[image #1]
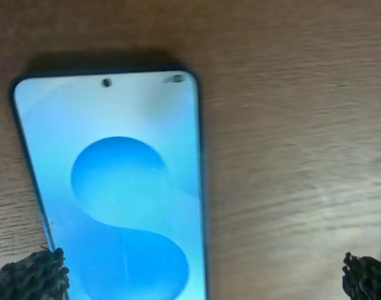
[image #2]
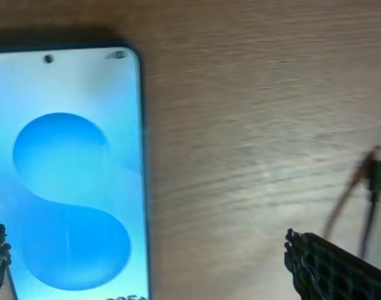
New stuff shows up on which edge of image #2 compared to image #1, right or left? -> right
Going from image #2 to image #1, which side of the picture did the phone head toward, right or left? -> right
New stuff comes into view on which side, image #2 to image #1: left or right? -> left
